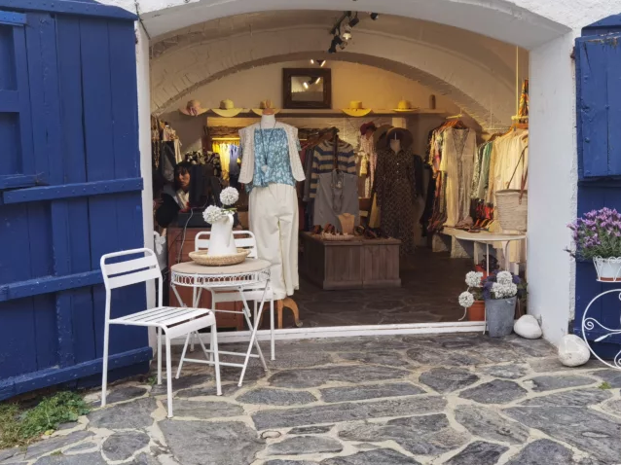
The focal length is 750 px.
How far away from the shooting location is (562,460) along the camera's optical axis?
390 cm

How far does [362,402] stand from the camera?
4.83 meters

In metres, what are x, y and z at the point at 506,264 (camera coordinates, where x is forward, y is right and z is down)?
(7.00, 1.85, 0.30)

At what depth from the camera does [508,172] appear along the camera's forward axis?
7.95 metres

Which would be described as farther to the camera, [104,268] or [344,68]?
[344,68]

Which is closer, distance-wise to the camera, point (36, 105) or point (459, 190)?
point (36, 105)

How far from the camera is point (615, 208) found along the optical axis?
222 inches

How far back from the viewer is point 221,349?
19.9ft

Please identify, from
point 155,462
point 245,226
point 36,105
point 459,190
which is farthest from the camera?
point 459,190

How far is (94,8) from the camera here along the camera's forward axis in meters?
4.98

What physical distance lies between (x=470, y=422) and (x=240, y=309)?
2.77m

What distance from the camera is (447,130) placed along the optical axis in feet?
37.2

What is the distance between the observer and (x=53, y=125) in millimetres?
4788

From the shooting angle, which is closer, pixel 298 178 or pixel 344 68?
pixel 298 178

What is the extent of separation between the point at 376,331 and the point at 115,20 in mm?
3325

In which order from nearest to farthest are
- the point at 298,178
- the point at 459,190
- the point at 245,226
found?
the point at 298,178
the point at 245,226
the point at 459,190

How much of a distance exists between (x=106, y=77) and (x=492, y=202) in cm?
538

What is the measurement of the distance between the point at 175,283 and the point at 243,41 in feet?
19.1

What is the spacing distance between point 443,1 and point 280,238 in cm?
280

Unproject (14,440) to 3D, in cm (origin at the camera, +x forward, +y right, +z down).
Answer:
(431, -167, 117)

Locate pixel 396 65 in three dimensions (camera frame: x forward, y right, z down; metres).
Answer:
(10.46, 1.21, -2.34)

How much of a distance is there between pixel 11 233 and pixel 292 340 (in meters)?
2.55

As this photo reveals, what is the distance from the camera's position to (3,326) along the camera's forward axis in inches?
187
